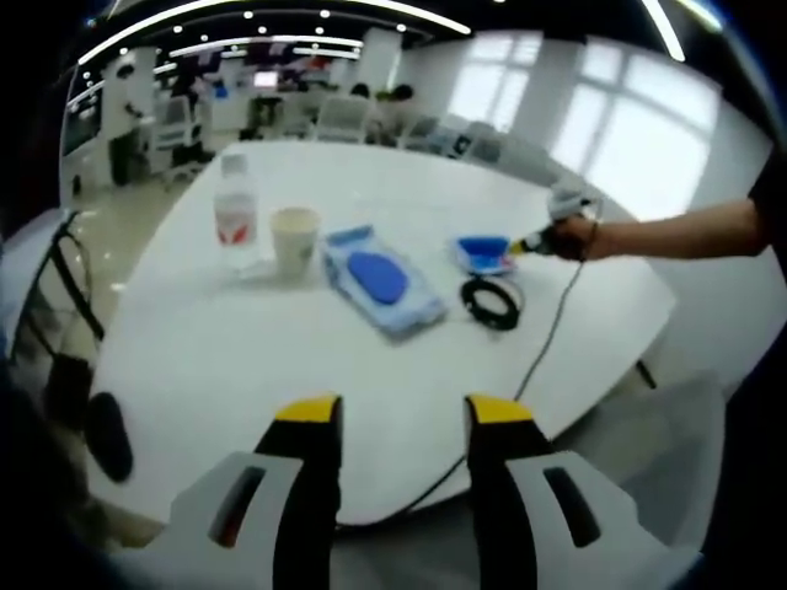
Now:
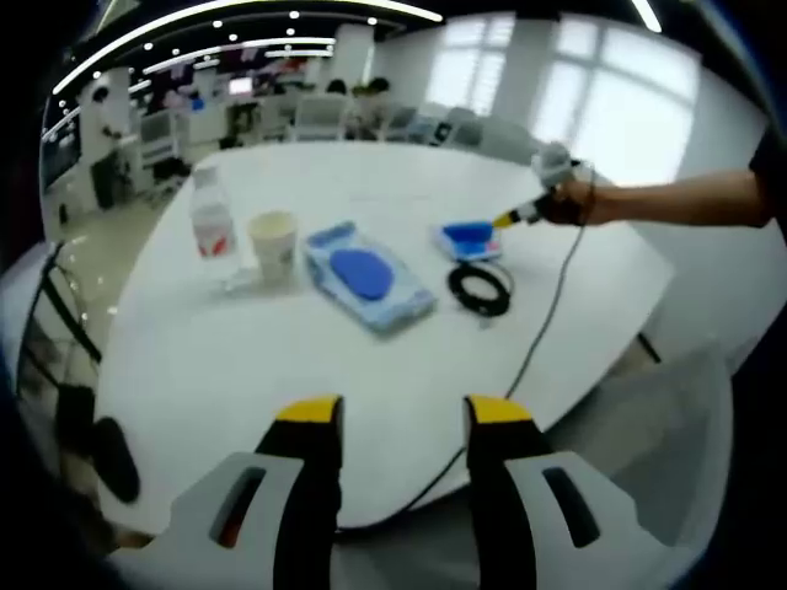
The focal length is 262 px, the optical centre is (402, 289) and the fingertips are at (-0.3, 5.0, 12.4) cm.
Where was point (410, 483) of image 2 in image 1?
[411, 485]
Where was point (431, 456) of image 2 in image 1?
[432, 460]
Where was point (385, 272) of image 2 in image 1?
[400, 278]
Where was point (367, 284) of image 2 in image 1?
[382, 288]
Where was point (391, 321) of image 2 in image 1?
[404, 327]
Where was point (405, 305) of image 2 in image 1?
[418, 312]
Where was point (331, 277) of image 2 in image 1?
[347, 277]
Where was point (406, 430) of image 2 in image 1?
[410, 434]
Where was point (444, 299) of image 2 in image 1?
[456, 309]
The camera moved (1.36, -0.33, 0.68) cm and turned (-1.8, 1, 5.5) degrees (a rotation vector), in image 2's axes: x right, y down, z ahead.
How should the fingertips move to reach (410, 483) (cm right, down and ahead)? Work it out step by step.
In image 1: (411, 485)
Lens distortion: too large to triangulate
Depth ≈ 18.8 cm
Right of the camera ≈ 0.7 cm
Down from the camera ≈ 17.5 cm
From the fingertips = (right, down, depth) - fingertips = (0.7, 17.5, 18.8) - (-0.3, 5.0, 12.4) = (1.0, 12.5, 6.4) cm
If I closed now, would that point be between the fingertips? no
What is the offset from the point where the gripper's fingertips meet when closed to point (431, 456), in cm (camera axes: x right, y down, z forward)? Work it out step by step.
In image 1: (432, 460)
Lens distortion: too large to triangulate
Depth ≈ 21.2 cm
Right of the camera ≈ 2.7 cm
Down from the camera ≈ 15.9 cm
From the fingertips = (right, down, depth) - fingertips = (2.7, 15.9, 21.2) - (-0.3, 5.0, 12.4) = (3.0, 10.9, 8.8) cm
If I closed now, would that point be between the fingertips? no
